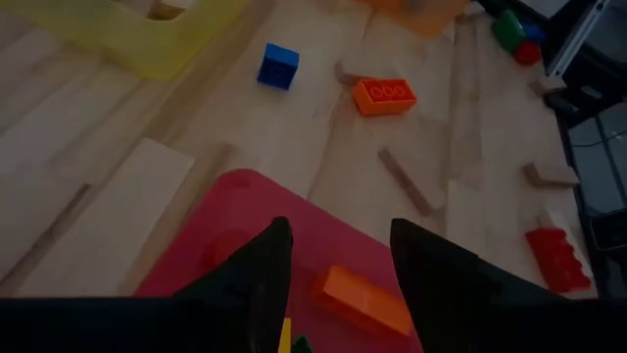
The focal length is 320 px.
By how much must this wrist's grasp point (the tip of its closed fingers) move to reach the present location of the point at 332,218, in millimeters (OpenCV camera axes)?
(0, 4, 80)

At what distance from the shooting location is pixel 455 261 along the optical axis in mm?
73

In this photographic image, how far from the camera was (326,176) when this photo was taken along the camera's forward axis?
0.934ft

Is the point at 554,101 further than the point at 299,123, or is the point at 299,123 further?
the point at 554,101

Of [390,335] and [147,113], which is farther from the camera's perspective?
[147,113]

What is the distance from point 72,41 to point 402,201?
12.35 inches

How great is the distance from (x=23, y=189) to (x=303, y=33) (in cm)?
29.7

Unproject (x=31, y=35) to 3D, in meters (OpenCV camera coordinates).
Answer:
(-0.222, -0.112, 0.246)

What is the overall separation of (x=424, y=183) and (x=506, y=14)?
44.3cm

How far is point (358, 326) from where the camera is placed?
22.9 cm

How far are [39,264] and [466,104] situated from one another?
45.9cm

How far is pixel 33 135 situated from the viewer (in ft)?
0.70

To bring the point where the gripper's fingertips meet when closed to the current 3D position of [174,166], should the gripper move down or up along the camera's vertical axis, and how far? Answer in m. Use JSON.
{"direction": "up", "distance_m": 0.029}

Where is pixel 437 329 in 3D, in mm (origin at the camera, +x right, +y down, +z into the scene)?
(29, 36, 75)

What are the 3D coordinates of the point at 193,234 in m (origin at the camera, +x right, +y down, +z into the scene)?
(-0.072, 0.033, 0.187)

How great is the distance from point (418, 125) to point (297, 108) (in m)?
0.15

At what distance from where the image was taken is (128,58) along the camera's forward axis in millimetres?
247

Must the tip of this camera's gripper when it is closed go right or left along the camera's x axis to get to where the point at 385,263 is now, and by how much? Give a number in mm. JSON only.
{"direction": "right", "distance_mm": 35}

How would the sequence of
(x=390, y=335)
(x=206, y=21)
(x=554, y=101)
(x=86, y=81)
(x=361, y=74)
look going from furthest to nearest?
(x=554, y=101) > (x=361, y=74) > (x=206, y=21) > (x=86, y=81) > (x=390, y=335)

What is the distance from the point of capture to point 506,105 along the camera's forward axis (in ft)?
1.50

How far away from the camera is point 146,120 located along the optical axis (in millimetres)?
248

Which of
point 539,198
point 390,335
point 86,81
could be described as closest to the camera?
point 390,335

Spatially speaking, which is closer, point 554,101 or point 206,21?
point 206,21

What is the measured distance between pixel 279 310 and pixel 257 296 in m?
0.03

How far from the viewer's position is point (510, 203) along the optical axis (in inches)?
14.12

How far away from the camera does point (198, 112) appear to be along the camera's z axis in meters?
0.27

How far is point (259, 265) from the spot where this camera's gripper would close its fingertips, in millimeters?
46
